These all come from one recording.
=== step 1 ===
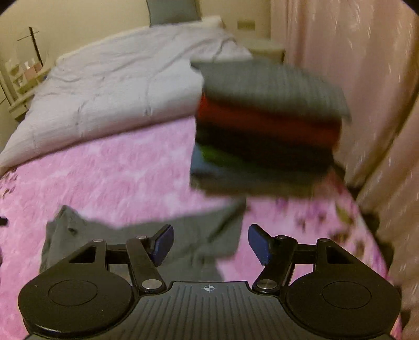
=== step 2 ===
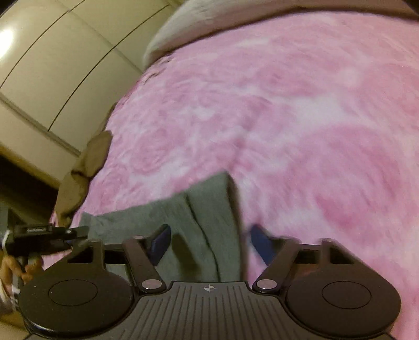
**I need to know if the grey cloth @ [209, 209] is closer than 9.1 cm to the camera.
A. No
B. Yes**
A

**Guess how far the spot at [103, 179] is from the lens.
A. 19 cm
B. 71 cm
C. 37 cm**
C

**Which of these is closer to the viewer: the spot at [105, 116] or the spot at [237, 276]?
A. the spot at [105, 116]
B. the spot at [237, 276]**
B

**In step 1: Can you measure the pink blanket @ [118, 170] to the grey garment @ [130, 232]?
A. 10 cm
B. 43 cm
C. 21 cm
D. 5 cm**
C

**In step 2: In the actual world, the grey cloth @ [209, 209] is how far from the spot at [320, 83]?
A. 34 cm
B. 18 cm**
B

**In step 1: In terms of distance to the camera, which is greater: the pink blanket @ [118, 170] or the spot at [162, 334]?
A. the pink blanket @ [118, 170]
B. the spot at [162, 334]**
A

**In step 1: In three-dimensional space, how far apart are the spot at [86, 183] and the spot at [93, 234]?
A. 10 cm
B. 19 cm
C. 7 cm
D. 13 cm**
B

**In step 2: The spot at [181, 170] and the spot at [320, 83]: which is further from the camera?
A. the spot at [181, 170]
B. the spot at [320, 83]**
A

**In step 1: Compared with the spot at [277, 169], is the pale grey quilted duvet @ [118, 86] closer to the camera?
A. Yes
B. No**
B

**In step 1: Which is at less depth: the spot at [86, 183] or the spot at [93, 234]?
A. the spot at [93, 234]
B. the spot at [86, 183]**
A

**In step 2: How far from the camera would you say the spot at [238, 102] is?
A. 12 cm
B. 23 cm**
B

